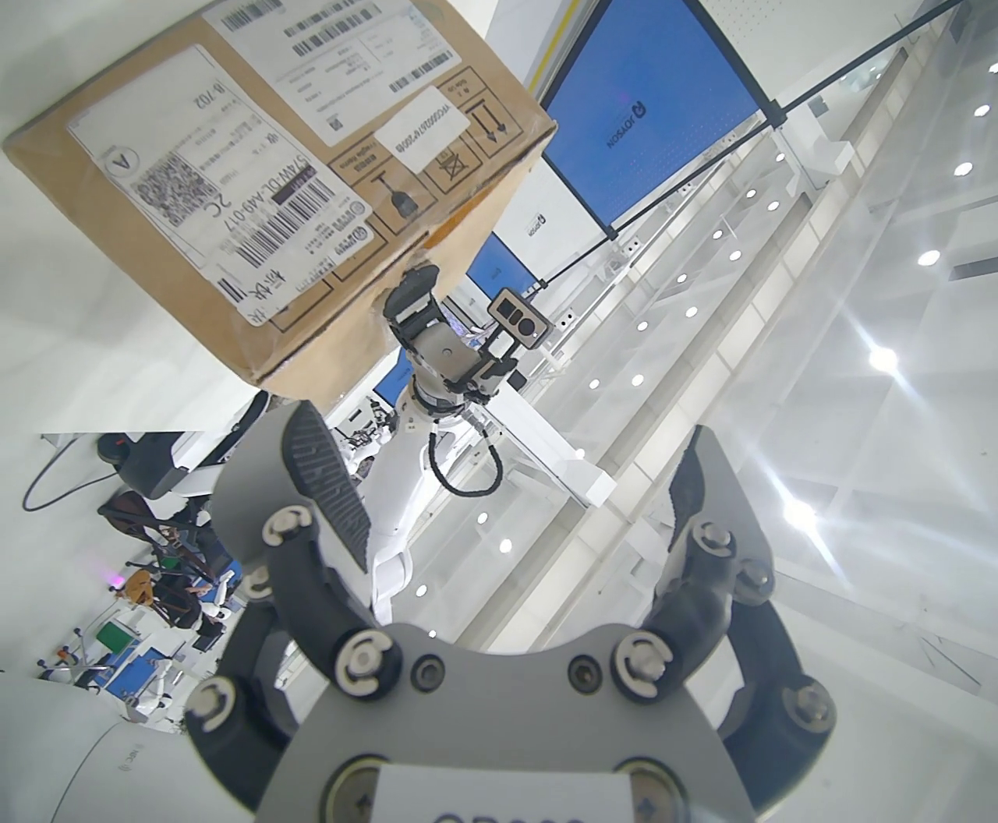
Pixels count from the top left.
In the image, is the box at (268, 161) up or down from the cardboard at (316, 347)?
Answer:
up
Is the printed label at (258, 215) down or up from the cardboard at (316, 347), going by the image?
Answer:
up
